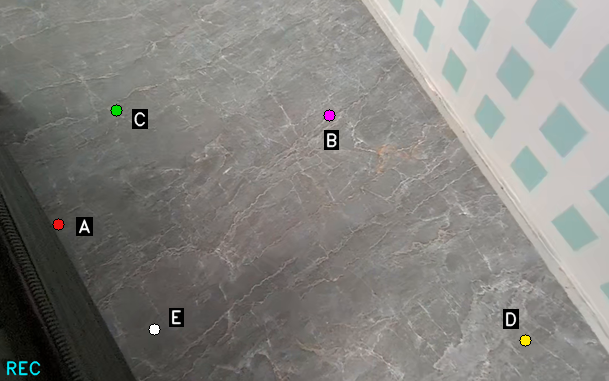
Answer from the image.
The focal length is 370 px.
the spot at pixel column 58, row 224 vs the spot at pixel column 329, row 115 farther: the spot at pixel column 329, row 115
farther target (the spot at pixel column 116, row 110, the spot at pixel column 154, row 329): the spot at pixel column 116, row 110
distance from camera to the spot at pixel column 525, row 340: 24.6 centimetres
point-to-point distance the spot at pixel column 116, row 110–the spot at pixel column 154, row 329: 18.6 centimetres
